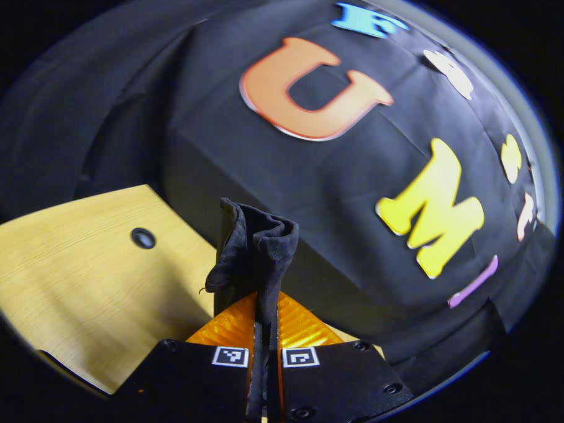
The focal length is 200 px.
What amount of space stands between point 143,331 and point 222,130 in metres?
0.422

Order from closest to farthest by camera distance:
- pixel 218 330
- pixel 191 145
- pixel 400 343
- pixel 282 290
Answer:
pixel 218 330
pixel 191 145
pixel 282 290
pixel 400 343

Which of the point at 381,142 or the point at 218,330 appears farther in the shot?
the point at 381,142

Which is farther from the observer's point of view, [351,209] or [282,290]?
[282,290]

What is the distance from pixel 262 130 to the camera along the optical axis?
36.6cm

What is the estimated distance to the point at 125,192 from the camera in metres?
0.346

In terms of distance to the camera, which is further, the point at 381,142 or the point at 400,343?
the point at 400,343

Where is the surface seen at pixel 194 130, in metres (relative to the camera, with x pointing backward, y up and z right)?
(-0.363, 0.198, -0.185)

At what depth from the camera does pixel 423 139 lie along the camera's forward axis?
0.346 metres

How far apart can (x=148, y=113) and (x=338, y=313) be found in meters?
0.795

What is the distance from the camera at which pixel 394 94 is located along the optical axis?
1.101 ft

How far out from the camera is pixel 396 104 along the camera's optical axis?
0.340m

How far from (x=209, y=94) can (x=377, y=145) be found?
386mm

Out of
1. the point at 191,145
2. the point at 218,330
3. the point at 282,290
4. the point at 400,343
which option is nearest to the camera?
the point at 218,330

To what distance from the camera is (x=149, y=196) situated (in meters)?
0.406

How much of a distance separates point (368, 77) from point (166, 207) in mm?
606

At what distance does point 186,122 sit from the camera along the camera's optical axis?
35.9 centimetres

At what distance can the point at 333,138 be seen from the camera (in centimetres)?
36.4

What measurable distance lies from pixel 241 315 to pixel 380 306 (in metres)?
0.534

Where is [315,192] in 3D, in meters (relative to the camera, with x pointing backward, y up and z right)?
(-0.385, 0.043, 0.067)

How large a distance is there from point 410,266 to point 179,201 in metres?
0.595

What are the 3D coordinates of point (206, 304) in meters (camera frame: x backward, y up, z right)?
(-0.295, -0.184, -0.130)

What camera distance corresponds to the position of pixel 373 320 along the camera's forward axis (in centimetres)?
48.6
